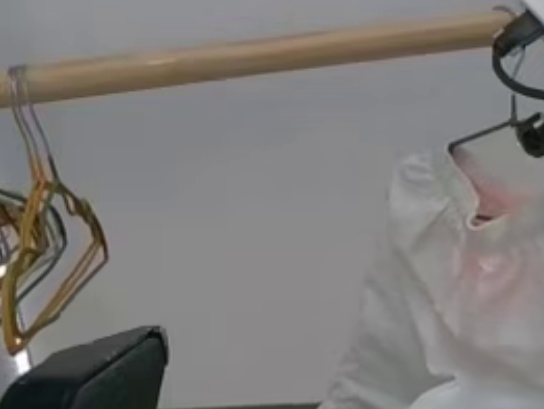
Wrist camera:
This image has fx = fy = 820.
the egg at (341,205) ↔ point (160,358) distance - not in view
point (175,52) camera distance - 65.0 cm
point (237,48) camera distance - 64.3 cm
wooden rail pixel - (254,57)
